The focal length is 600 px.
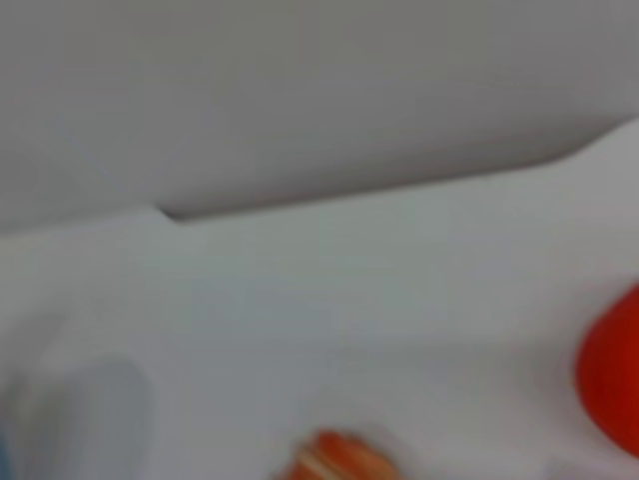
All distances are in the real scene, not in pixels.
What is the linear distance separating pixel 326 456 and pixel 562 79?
22.4 centimetres

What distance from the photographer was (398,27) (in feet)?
0.999

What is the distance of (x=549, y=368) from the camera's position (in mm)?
274

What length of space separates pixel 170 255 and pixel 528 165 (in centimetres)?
26.6

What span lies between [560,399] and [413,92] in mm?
178

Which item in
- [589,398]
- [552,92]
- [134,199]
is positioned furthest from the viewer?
[134,199]

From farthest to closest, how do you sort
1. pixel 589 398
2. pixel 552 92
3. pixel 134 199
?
pixel 134 199
pixel 552 92
pixel 589 398

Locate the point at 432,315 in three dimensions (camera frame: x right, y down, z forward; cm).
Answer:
(5.6, 3.9, 31.8)

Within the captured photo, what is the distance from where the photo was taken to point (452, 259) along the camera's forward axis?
0.330 m

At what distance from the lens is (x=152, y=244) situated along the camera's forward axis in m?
0.481

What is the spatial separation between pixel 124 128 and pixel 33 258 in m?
0.211

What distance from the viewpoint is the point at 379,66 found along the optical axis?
33.0 centimetres

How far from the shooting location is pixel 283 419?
33.2 centimetres

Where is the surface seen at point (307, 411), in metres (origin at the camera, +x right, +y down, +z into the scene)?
(-0.010, 0.091, 0.326)

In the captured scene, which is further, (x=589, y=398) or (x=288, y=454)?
(x=288, y=454)

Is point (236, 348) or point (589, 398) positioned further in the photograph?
point (236, 348)

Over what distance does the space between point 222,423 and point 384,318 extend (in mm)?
113

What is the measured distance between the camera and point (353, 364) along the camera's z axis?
0.327 m

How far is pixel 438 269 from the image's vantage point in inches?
13.03

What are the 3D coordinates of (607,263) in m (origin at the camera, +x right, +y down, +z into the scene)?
(0.131, 0.010, 0.285)

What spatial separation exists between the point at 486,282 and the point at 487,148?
93 millimetres

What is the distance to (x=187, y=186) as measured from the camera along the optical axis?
470mm
